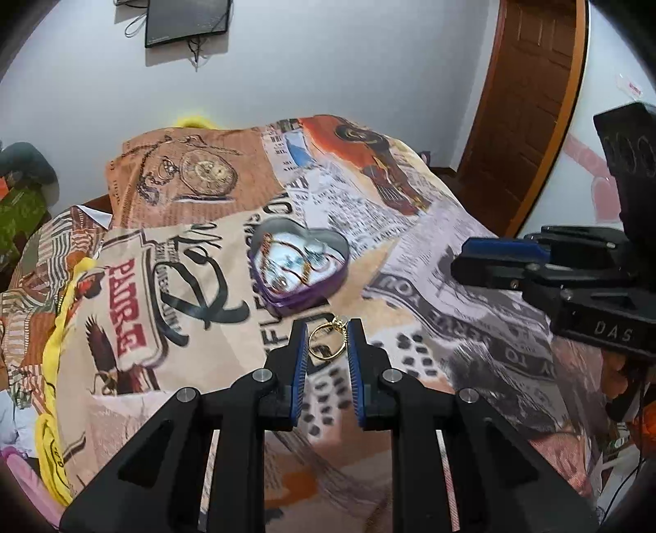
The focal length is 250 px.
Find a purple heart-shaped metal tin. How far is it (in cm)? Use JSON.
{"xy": [301, 262], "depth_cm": 24.3}
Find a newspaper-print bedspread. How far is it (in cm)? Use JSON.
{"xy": [471, 328], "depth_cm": 19.5}
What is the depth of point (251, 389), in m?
0.071
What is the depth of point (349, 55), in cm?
104.3
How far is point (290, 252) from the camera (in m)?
0.252
